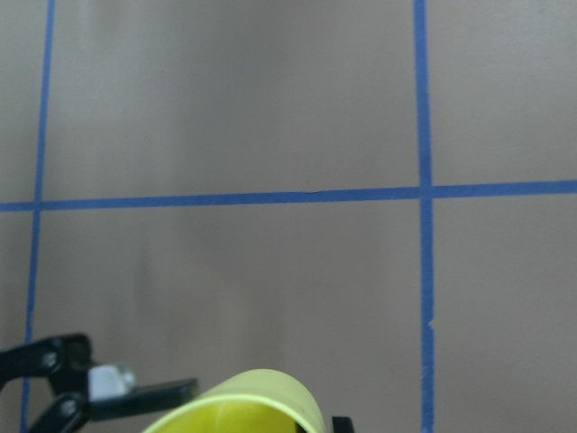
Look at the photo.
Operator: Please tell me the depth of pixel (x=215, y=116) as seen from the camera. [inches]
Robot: 15.6 inches
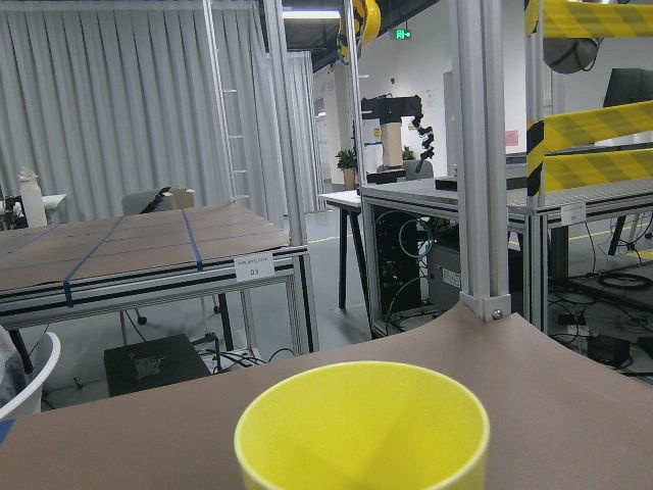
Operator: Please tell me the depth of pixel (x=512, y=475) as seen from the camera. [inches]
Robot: 9.6 inches
